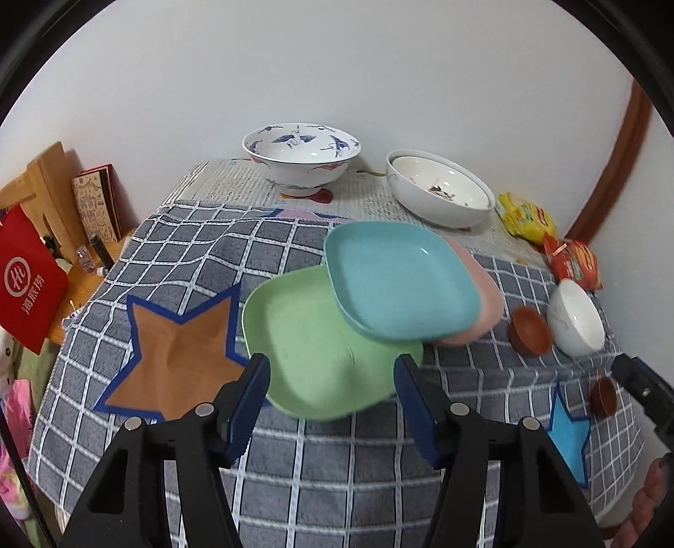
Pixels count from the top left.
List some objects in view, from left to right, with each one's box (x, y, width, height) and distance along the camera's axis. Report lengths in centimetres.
- white bowl: [242, 123, 119, 74]; 41.7 cm
- green plate: [242, 266, 181, 154]; 22.0 cm
- blue plate: [324, 221, 157, 120]; 25.0 cm
- white bowl: [386, 150, 109, 78]; 43.8 cm
- pink plate: [436, 236, 68, 110]; 26.1 cm
- yellow snack bag: [496, 193, 61, 52]; 38.7 cm
- brown cup: [508, 306, 45, 51]; 26.0 cm

